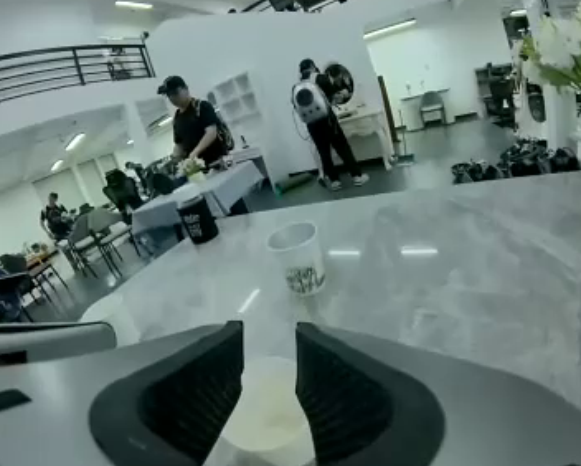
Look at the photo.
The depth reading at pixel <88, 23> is two hundred ninety-seven centimetres.
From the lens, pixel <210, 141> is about one hundred eighty-five centimetres away.
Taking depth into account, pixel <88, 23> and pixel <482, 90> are eight hundred seventeen centimetres apart.
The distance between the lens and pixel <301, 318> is thirty-two centimetres.
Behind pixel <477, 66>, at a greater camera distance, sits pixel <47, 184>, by fifty-nine centimetres.
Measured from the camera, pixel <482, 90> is four hundred centimetres away.
